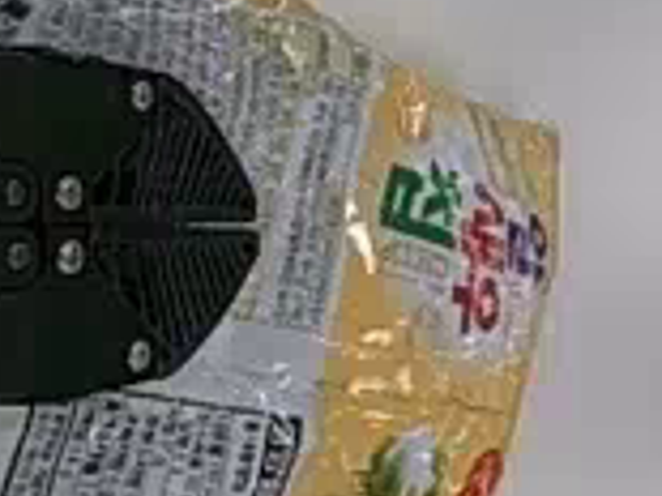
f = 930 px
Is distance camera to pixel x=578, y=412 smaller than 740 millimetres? yes
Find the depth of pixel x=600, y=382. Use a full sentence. From the viewpoint of this photo, pixel x=600, y=382 is 441 millimetres away.
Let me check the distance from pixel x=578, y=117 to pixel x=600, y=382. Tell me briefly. The estimated distance from pixel x=600, y=382 to pixel x=578, y=117 is 130 millimetres.
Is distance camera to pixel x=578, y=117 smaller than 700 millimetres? yes
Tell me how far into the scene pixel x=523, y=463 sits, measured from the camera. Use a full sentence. From the look of it, pixel x=523, y=463 is 399 millimetres from the camera.
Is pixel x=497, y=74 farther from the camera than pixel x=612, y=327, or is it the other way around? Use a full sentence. Between pixel x=612, y=327 and pixel x=497, y=74, the one that lies farther from the camera is pixel x=612, y=327.
